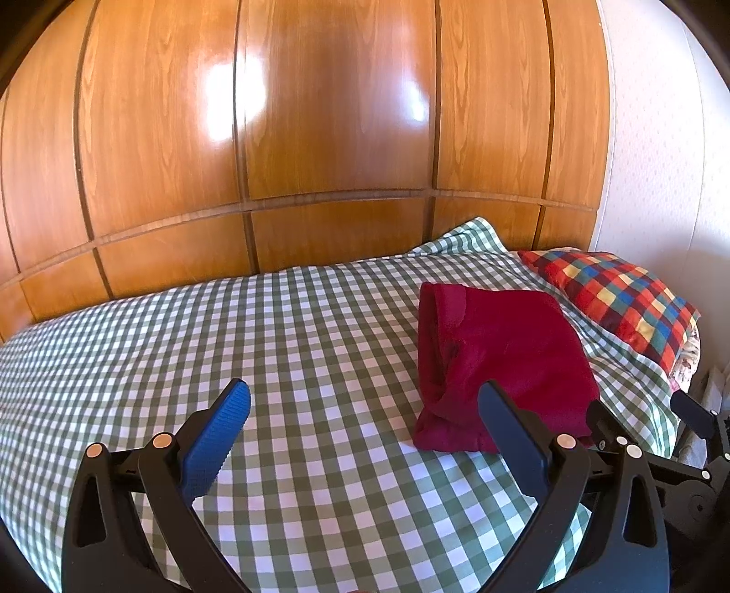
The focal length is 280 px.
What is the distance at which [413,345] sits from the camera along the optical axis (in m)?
0.35

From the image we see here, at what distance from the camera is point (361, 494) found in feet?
0.61

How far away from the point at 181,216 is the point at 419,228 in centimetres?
50.5

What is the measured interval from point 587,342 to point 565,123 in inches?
21.78

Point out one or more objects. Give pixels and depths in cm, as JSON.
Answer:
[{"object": "folded red garment", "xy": [502, 360], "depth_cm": 20.8}]

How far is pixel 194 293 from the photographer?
18.48 inches

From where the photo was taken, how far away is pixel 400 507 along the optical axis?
0.17 metres

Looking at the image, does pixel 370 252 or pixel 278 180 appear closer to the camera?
pixel 278 180

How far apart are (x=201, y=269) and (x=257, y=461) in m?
0.46

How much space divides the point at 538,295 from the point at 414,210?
1.138 feet

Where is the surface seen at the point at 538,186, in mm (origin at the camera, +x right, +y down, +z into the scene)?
(434, -297, 554)

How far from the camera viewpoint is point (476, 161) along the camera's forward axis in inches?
19.92

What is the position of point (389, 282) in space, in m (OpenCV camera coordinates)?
(0.044, -0.041, 0.491)

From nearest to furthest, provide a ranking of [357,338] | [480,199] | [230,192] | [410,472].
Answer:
[410,472], [357,338], [230,192], [480,199]

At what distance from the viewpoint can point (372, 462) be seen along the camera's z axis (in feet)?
0.69

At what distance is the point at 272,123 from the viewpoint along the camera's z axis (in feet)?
1.34

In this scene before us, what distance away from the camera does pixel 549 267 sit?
42.1 centimetres

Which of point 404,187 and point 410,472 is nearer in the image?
point 410,472
